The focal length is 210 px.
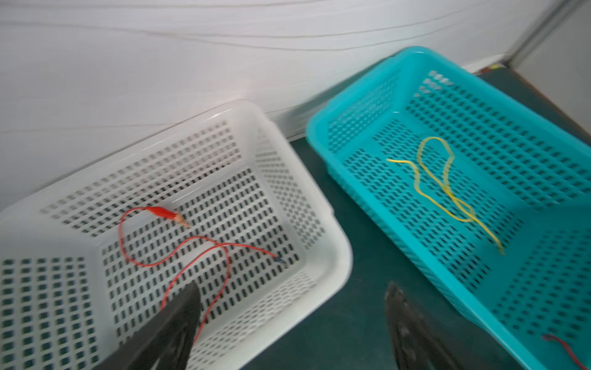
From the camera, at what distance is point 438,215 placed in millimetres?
332

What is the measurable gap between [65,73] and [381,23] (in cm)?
36.3

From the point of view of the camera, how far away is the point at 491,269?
0.975ft

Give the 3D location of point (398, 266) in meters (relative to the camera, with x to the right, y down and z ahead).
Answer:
(0.158, 0.122, 0.304)

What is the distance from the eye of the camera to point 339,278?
0.673ft

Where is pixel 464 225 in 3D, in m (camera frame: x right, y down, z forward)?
(0.268, 0.070, 0.321)

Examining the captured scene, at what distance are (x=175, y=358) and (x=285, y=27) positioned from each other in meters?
0.277

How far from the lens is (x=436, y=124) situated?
1.209 ft

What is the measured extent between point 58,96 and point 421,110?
50.6 cm

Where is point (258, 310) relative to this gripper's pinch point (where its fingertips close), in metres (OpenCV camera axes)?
(-0.039, 0.098, 0.153)

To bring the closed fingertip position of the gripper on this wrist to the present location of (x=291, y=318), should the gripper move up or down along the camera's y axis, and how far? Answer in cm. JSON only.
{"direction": "down", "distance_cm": 7.1}

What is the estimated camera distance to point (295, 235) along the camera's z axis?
0.311 m

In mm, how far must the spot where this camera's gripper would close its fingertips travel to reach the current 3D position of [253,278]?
224

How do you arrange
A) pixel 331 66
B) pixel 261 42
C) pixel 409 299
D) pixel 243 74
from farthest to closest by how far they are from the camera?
pixel 331 66 > pixel 243 74 > pixel 261 42 > pixel 409 299

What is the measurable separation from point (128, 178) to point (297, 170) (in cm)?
23.4

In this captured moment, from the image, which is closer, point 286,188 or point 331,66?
point 286,188

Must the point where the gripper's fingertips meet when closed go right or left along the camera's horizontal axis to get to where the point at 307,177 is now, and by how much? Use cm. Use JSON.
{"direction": "right", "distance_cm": 2.0}

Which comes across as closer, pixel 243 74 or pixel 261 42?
pixel 261 42

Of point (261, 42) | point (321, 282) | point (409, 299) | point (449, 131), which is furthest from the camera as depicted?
point (449, 131)

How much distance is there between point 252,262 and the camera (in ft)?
1.015

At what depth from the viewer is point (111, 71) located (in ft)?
0.682

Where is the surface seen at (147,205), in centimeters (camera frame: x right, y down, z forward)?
(-22.8, 4.2, 32.7)

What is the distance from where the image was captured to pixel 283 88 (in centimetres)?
31.0

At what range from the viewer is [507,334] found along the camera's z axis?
7.24 inches

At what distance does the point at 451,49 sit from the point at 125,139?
566 mm

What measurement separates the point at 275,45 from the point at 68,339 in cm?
40.4

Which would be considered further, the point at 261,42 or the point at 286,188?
the point at 286,188
